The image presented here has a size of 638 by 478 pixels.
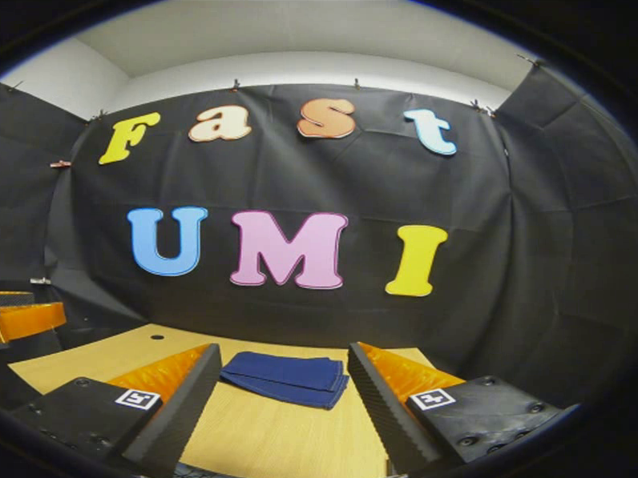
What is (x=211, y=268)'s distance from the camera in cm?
74.1

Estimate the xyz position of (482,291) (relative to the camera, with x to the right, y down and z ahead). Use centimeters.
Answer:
(61.8, 18.8, 70.9)

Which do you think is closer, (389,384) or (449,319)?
(389,384)

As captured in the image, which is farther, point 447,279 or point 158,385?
point 447,279

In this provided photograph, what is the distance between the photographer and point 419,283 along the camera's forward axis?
2.409 ft

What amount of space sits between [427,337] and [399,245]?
408 millimetres

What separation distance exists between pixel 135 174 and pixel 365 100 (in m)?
0.932

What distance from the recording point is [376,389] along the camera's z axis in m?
0.085

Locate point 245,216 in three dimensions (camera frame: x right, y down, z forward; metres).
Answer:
(-0.224, -0.082, 0.729)

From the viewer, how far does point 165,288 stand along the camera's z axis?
2.443 feet

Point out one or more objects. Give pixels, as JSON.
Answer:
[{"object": "table", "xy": [266, 444]}]

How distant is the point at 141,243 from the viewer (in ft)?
2.399

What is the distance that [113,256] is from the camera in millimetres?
727

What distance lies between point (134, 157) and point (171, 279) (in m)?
0.612

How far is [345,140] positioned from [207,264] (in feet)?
2.139

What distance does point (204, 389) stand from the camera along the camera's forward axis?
0.292 ft

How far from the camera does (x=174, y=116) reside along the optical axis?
28.10 inches
